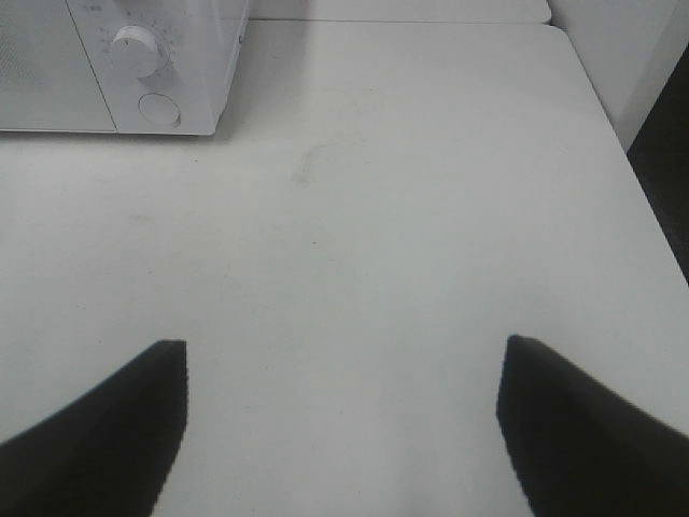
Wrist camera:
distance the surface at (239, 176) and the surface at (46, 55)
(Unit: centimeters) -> Approximately 18.5 centimeters.
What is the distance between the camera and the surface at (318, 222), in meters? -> Estimated at 0.469 meters.
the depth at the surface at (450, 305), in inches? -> About 16.4 inches from the camera.
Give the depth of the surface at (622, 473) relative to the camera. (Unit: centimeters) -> The camera is 7.5 centimeters from the surface at (622, 473).
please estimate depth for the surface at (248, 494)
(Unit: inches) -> It's roughly 13.0 inches from the lens.
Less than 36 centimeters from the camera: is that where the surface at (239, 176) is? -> no
